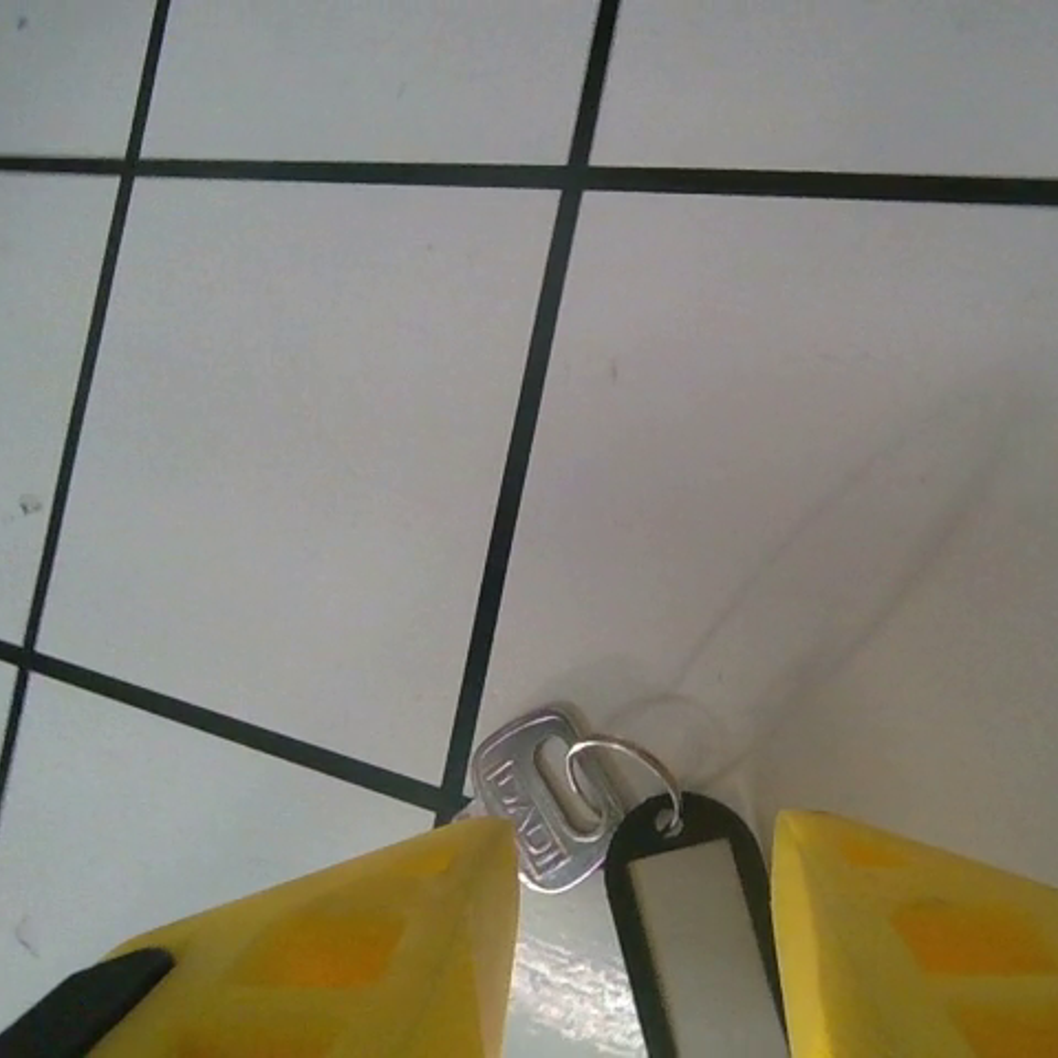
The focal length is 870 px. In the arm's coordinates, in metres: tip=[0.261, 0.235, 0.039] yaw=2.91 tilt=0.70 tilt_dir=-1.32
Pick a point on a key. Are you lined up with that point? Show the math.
Key: at (532, 799)
Going straight down, the gripper lands at: (717, 815)
Gap right in the picture ≈ -0.029 m
Gap up in the picture ≈ 0.000 m
Picture right, in the arm's axes = (cos(yaw), sin(yaw)) = (cos(2.91), sin(2.91)) = (-0.973, 0.230)
Picture up, in the arm's axes = (-sin(yaw), cos(yaw)) = (-0.230, -0.973)
Move = gap right × picture right + gap up × picture up = -0.029 × (-0.973, 0.230) + 0.000 × (-0.230, -0.973) = (0.028, -0.007) m
New position = tip + move = (0.261, 0.235) + (0.028, -0.007) = (0.289, 0.228) m
Distance to move = √(0.028² + (-0.007)²) = 0.029 m
Lined up (within 0.02 m)? 0.029 ≥ 0.02, so no
